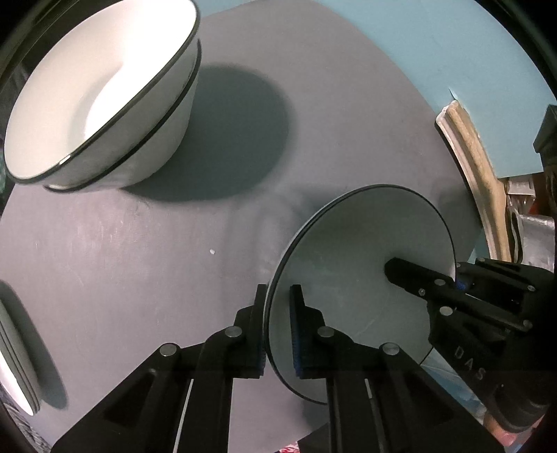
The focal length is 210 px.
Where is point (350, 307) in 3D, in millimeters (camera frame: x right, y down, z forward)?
(47, 47, 128)

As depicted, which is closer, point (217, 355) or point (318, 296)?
point (217, 355)

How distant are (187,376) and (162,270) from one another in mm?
78

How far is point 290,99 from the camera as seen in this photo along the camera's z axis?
0.451 ft

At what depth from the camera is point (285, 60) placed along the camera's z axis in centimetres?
13.6

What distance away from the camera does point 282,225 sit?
13.7 cm

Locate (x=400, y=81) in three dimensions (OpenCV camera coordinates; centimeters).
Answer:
(13.6, -17.0, 16.3)

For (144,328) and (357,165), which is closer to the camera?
(144,328)

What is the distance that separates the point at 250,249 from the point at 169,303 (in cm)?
6.5

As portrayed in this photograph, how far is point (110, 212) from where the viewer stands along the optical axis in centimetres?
11.3

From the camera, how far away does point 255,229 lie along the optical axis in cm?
13.4

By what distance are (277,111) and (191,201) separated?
0.087 meters

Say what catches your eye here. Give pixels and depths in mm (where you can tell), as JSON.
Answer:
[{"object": "table", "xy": [139, 278], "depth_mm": 118}, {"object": "plate", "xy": [362, 265]}]

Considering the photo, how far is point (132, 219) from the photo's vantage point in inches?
4.60

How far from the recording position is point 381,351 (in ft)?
0.210

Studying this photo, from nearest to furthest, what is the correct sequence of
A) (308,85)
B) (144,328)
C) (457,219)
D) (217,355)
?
(217,355) < (144,328) < (308,85) < (457,219)

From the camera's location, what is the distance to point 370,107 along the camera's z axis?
152mm

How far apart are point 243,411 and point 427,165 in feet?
0.915
